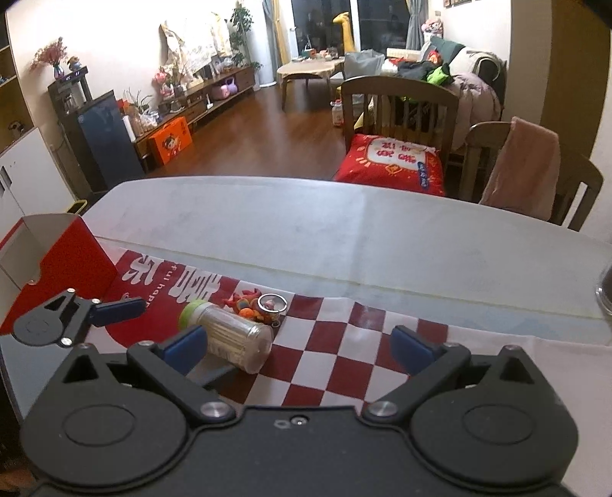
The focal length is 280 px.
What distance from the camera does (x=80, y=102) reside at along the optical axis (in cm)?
155.5

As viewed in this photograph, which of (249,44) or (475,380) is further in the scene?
(249,44)

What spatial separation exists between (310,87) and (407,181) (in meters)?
3.54

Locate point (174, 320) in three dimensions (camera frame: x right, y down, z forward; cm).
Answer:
(-13.7, 6.4, 28.8)

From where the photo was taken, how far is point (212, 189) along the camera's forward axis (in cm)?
46.3

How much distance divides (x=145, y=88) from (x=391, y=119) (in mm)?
2438

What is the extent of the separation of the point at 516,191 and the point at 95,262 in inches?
36.14

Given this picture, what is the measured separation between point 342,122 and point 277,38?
2.61 m

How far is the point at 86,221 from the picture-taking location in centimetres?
48.0

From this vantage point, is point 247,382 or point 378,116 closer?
point 247,382

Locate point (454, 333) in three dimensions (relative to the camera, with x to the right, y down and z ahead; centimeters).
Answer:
(14.6, 6.7, 23.8)

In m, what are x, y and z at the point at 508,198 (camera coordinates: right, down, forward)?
(0.566, -0.173, 0.609)

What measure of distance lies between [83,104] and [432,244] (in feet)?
8.77

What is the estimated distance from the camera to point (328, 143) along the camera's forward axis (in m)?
2.17

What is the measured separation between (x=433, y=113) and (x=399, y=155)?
2.370ft

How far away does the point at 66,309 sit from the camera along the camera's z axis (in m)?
0.16

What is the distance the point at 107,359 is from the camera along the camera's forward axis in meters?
0.07

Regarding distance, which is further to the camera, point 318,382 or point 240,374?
point 240,374

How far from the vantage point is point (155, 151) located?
221.0cm

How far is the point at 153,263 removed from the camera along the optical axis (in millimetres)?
355

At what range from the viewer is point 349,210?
377mm

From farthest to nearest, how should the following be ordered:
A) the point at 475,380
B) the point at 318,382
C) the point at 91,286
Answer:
the point at 91,286, the point at 318,382, the point at 475,380

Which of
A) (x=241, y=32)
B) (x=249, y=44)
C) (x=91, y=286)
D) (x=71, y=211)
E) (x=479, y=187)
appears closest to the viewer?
(x=91, y=286)
